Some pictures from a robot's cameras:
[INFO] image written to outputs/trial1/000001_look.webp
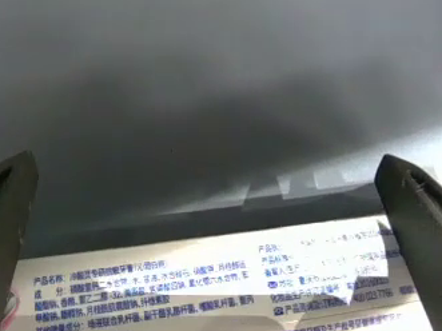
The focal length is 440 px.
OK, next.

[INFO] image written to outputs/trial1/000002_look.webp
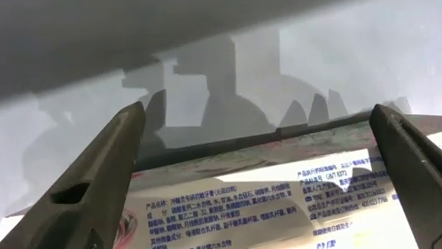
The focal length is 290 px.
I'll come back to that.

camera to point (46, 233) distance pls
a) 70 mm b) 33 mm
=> a) 70 mm
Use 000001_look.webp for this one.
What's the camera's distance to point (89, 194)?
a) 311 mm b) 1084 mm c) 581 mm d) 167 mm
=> d) 167 mm
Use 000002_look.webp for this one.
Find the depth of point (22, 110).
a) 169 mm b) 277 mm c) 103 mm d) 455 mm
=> a) 169 mm
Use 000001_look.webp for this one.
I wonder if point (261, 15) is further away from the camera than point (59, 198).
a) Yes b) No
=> a) Yes
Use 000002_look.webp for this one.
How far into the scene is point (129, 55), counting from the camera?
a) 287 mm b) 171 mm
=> b) 171 mm
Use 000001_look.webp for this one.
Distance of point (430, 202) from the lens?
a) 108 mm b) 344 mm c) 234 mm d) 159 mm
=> a) 108 mm
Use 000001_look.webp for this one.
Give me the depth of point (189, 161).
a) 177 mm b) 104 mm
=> a) 177 mm
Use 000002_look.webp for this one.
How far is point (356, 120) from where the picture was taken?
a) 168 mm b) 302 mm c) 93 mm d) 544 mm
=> a) 168 mm
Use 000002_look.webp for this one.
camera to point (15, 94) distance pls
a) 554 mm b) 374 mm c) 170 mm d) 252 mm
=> c) 170 mm
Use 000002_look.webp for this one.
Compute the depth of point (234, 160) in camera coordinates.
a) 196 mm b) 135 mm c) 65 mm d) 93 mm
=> b) 135 mm
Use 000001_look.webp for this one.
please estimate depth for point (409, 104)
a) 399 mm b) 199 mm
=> b) 199 mm
